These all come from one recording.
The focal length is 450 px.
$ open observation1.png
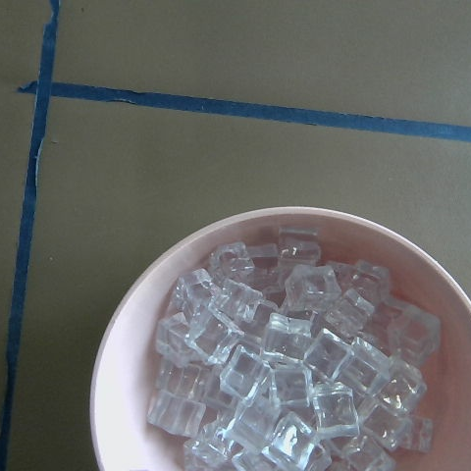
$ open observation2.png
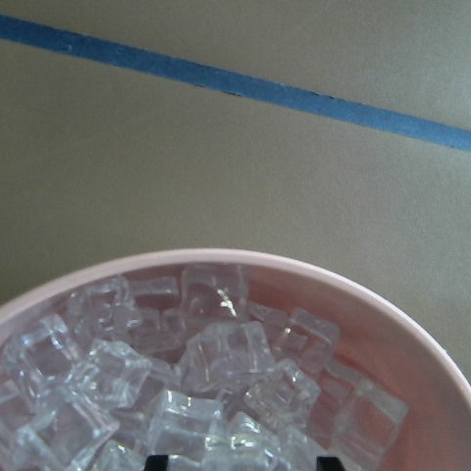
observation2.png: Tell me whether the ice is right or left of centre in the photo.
Left
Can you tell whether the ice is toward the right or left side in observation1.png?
Right
